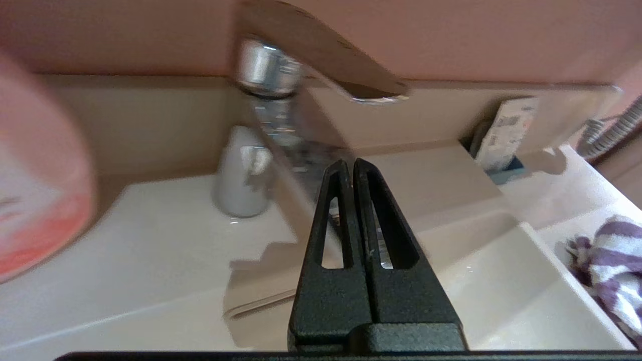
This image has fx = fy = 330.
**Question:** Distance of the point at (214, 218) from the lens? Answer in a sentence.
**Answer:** From where the picture was taken, the point at (214, 218) is about 27.6cm away.

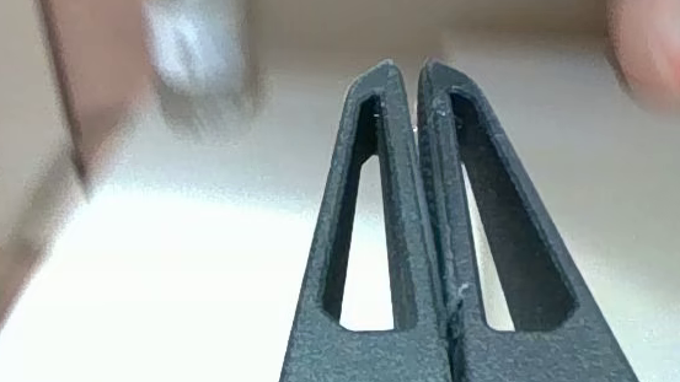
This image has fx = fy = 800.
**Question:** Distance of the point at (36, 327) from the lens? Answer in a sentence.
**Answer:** From where the picture was taken, the point at (36, 327) is about 42.9cm away.

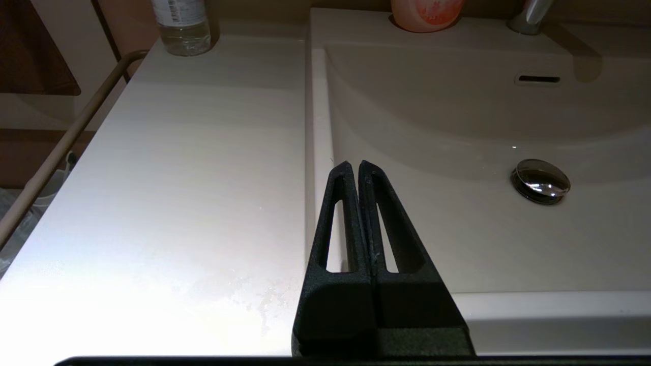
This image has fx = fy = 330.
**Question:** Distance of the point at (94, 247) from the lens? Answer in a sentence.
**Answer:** From where the picture was taken, the point at (94, 247) is about 25.9cm away.

